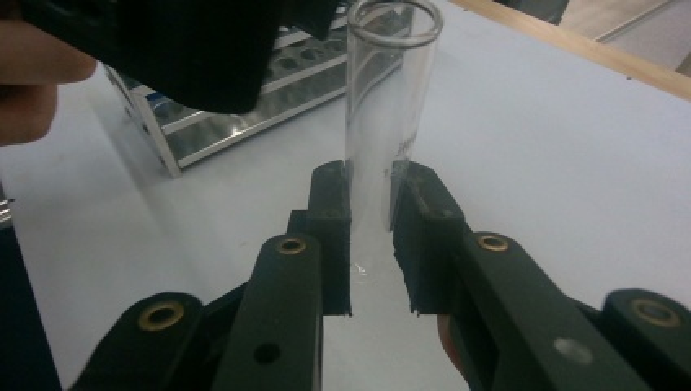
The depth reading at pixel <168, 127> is 8.8 in.
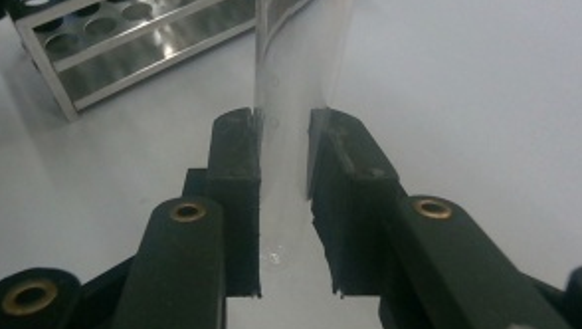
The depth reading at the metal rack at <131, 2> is 9.8 in.
